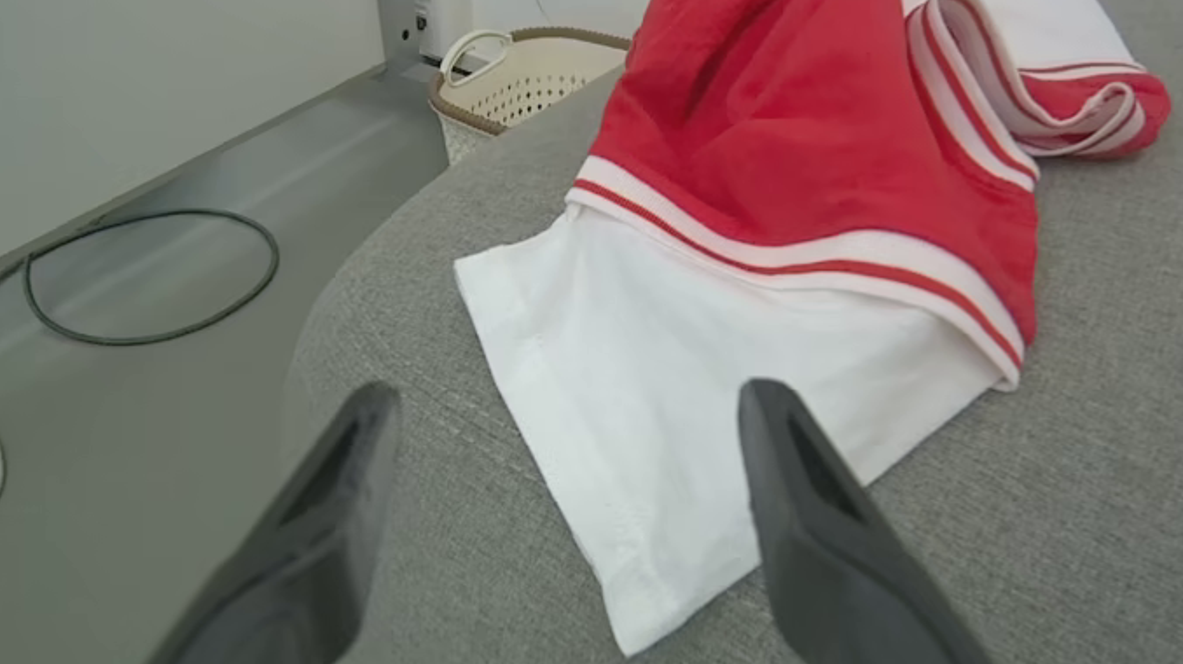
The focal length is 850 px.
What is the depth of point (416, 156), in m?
0.955
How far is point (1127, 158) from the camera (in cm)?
27.3
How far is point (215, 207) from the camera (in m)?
0.863
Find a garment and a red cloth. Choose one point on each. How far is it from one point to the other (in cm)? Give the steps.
Garment: at (788, 240), depth ≈ 23.5 cm
Red cloth: at (827, 126), depth ≈ 23.4 cm
Difference across the image ≈ 3.3 cm
Depth difference = 23.5 − 23.4 = 0.1 cm
Distance = √(difference across the image² + depth difference²) = √(3.3² + 0.1²) = 3.3 cm
